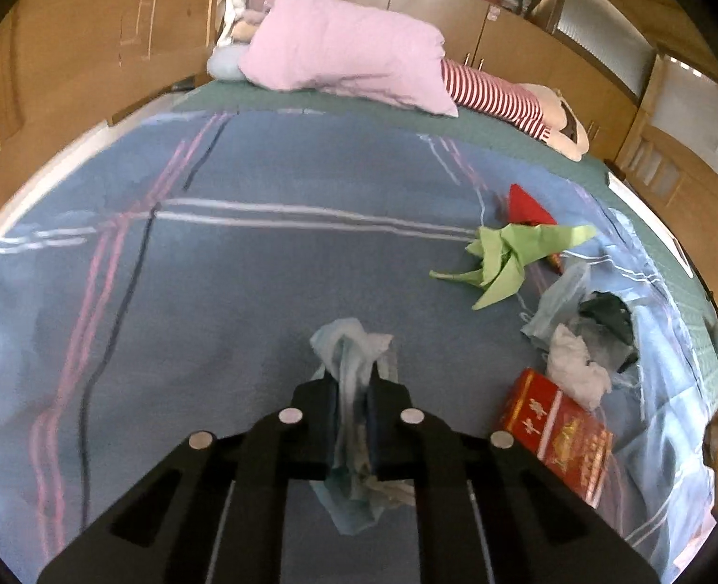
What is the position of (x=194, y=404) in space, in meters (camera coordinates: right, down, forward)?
(-0.077, 0.053, 0.114)

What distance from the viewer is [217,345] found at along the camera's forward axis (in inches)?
5.34

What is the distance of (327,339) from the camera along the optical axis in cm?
10.7

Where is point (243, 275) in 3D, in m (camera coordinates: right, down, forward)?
(-0.070, -0.010, 0.167)

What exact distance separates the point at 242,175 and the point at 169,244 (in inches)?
4.03

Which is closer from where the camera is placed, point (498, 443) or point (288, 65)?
point (498, 443)

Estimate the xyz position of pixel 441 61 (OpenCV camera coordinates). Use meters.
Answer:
(0.247, -0.668, 0.625)

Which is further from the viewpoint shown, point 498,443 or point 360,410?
point 360,410

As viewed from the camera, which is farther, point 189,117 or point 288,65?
point 288,65

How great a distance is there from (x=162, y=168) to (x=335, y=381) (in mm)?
283

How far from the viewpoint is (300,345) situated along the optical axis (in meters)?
0.147

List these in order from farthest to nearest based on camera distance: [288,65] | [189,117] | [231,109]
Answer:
[288,65], [231,109], [189,117]

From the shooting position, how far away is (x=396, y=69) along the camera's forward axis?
47.9cm

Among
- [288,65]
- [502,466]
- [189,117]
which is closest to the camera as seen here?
[502,466]

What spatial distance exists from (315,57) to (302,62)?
0.029 m

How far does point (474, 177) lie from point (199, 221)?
318mm

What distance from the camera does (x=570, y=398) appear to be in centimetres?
13.1

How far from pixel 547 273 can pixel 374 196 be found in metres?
0.178

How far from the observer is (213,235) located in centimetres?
18.2

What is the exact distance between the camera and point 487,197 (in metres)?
0.301

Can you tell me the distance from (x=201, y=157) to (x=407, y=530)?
1.137 ft

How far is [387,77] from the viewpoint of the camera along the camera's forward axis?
1.551ft

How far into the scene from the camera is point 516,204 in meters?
0.242
